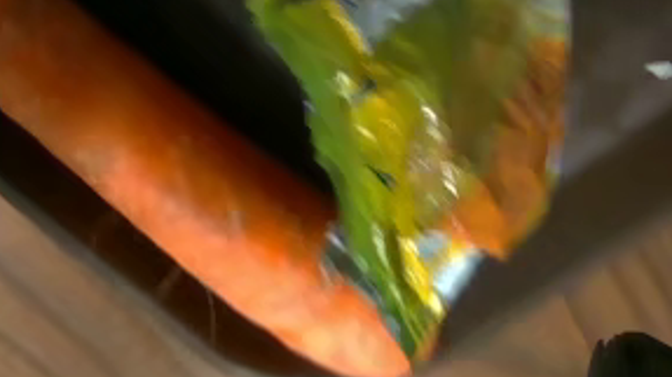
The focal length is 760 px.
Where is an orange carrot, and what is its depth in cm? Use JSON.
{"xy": [197, 188], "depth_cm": 12.4}
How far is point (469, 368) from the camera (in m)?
0.205
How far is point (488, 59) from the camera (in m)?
0.129
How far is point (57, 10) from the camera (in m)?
0.114
